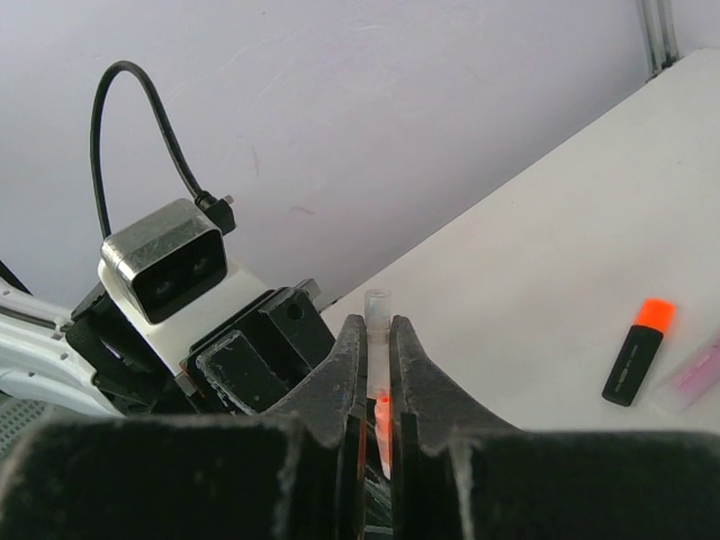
### I'm wondering how far point <465, 354> is from the lilac-pink highlighter at <718, 358>. (in millimetres)
228 millimetres

### I'm wondering how far point <163, 190> is from point <91, 224>. (in millimetres)
99 millimetres

### I'm wondering how far point <160, 426> is from point <279, 177>. (in millimetres)
655 millimetres

### I'm wondering how far point <398, 365> is from point <151, 246>. (in millimetres)
128 millimetres

### Does the lilac-pink highlighter at <718, 358> or point <91, 224> sit farther from the camera?
Point <91, 224>

### Figure out whether point <465, 354> or point <279, 177> is nearer the camera.
Point <465, 354>

